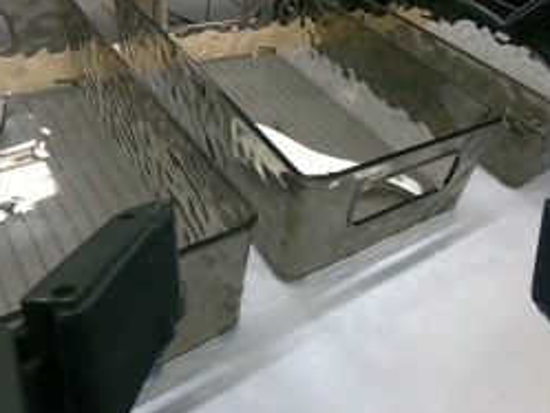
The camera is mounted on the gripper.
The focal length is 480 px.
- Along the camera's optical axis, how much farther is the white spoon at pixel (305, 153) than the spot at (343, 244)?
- 86 mm.
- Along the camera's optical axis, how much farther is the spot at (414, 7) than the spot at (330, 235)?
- 289 mm.
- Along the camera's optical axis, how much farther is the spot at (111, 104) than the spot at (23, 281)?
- 68 mm.
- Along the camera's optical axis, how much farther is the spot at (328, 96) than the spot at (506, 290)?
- 140 mm.
